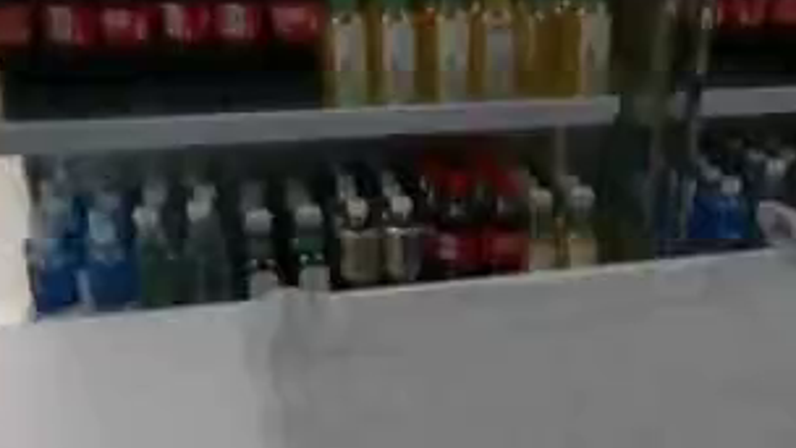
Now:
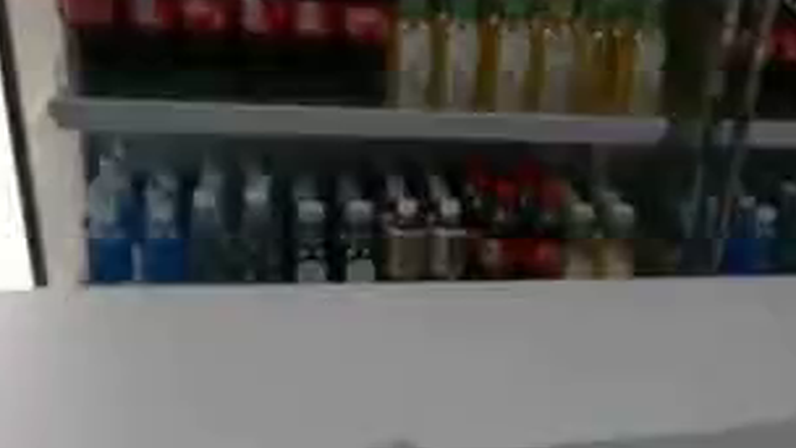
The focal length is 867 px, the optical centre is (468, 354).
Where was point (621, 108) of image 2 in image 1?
[571, 88]
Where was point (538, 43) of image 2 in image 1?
[477, 27]
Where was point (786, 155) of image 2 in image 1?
[746, 123]
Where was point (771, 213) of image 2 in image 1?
[736, 184]
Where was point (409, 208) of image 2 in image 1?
[360, 208]
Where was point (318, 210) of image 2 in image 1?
[265, 219]
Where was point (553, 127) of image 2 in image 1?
[504, 113]
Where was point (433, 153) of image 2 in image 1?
[384, 150]
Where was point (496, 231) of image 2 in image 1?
[451, 226]
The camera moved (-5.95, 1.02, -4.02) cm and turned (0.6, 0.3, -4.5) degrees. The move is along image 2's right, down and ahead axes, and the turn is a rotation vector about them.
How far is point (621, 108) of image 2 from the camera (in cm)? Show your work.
Match in image 1: (571, 88)
Lens distortion: small
Corrected for the turn = (571, 88) rotated by (-0.6, -0.3, 4.5) degrees = (586, 107)
Shift in x = 586 - 621 = -35 px
Pixels from centre = 586 - 468 = 118 px
Depth = (focal length × move right - pixels from centre × move ahead) / shift = (867 × (-5.95) - 118 × (-4.02)) / (-35) = (-5158.65 - (-474.36)) / (-35) = -4684.29 / (-35) = 133.8 cm
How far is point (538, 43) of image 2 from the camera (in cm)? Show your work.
Match in image 1: (477, 27)
Lens distortion: small
Corrected for the turn = (477, 27) rotated by (-0.6, -0.3, 4.5) degrees = (498, 39)
Shift in x = 498 - 538 = -40 px
Pixels from centre = 498 - 468 = 30 px
Depth = (focal length × move right - pixels from centre × move ahead) / shift = (867 × (-5.95) - 30 × (-4.02)) / (-40) = (-5158.65 - (-120.6)) / (-40) = -5038.05 / (-40) = 126.0 cm
